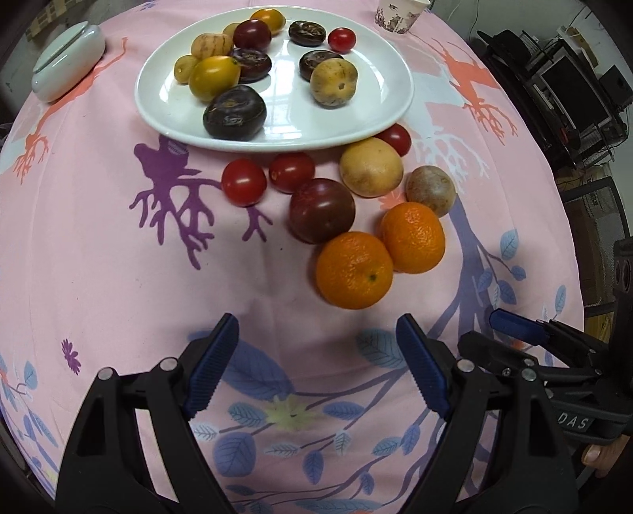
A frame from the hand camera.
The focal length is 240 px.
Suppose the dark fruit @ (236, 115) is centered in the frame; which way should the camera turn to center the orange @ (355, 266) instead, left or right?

Right.

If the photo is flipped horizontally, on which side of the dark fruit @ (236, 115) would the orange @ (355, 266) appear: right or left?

Left.

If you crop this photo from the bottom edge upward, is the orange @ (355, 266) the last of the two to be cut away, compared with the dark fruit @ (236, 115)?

No.

